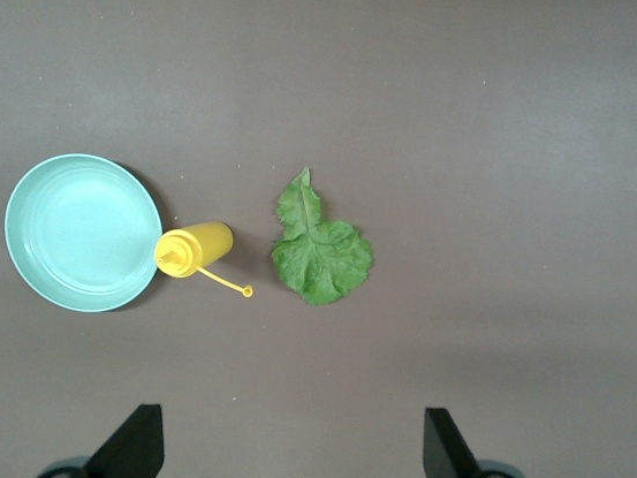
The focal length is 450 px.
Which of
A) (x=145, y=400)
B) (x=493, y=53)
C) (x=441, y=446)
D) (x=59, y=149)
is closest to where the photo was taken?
(x=441, y=446)

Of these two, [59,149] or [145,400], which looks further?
[145,400]

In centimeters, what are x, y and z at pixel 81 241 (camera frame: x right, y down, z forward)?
(-30.7, 0.3, 58.1)

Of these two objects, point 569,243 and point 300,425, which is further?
point 300,425

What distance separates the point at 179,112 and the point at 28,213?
23.3 centimetres

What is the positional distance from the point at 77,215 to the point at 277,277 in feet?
0.88

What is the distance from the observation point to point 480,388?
58.9 centimetres

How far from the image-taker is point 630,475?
595 millimetres

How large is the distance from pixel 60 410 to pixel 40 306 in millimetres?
150

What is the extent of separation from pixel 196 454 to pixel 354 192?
16.73 inches

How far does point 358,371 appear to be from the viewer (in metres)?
0.59

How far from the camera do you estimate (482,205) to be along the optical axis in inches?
22.03

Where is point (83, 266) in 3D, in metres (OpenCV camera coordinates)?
(-0.307, 0.036, 0.584)

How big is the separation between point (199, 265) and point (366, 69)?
308 millimetres

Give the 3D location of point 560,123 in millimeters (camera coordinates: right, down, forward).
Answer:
(297, -141, 544)

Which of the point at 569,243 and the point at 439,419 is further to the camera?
the point at 569,243

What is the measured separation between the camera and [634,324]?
0.57 m

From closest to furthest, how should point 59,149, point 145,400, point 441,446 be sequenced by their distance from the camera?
point 441,446
point 59,149
point 145,400

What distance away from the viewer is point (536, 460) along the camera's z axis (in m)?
0.60

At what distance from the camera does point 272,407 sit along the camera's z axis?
60.4cm

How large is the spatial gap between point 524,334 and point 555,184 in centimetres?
19.7

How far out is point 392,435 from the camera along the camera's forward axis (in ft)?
1.98

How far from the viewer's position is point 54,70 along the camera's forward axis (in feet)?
1.84
